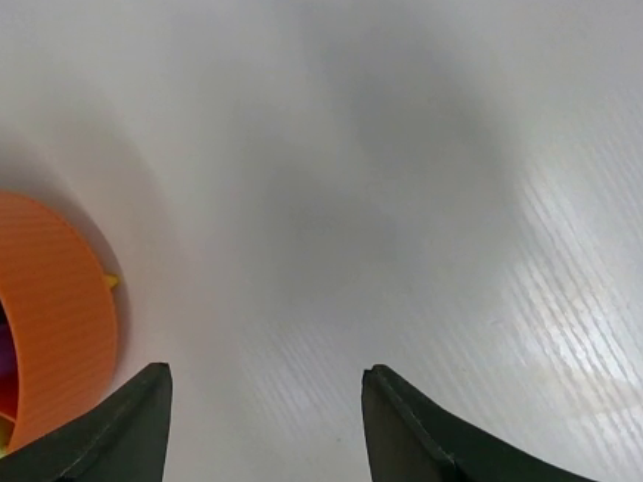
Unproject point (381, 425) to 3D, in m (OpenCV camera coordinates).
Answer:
(0.013, 0.040, 0.123)

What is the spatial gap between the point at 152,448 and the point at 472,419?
7.71 inches

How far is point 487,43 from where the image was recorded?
0.861 ft

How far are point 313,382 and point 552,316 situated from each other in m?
0.117

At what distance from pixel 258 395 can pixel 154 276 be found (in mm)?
86

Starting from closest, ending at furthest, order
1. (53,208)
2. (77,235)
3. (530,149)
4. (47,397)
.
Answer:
(47,397) < (530,149) < (77,235) < (53,208)

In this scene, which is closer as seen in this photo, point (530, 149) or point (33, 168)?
point (530, 149)

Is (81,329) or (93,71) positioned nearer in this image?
(81,329)

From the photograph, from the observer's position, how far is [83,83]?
1.012 feet

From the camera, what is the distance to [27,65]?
316mm

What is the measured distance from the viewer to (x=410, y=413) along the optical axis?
10.6 cm

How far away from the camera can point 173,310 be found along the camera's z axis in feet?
1.010

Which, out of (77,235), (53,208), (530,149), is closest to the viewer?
(530,149)

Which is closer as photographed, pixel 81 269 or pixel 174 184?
pixel 81 269

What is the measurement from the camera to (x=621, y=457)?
0.863ft

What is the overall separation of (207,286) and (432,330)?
0.117m

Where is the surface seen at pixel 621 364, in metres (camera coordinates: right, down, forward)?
(0.131, 0.055, 0.260)

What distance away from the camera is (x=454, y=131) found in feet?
0.881

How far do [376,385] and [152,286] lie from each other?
0.206 metres

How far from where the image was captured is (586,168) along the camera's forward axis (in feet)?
0.845

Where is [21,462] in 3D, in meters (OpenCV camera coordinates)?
(-0.044, 0.033, 0.080)

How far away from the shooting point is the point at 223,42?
0.289 metres

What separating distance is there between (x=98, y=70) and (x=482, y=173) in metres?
0.203
